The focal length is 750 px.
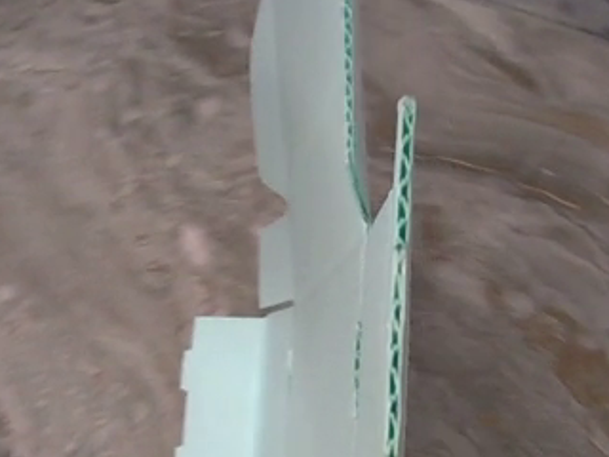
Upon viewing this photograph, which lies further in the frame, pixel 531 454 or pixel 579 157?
pixel 579 157

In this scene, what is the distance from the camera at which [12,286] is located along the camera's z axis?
449mm

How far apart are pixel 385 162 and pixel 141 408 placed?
0.642ft

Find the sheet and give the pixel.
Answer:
(318, 284)

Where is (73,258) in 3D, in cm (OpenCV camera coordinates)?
(-13.5, 1.8, 45.3)

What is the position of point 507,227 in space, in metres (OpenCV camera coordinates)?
(0.110, 0.000, 0.398)

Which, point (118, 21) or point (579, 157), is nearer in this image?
point (579, 157)

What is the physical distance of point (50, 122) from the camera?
1.750 ft

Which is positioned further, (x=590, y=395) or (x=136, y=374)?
(x=136, y=374)

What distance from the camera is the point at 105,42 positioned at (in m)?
0.575

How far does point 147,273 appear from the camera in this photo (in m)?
0.433

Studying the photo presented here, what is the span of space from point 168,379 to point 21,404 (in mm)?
80

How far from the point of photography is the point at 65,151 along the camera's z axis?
0.512 m

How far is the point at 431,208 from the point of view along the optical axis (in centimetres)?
41.5

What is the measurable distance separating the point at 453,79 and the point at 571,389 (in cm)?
22.3

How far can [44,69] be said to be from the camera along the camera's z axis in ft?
1.873

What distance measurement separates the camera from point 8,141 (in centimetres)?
53.0

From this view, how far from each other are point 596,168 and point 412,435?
18.7 centimetres
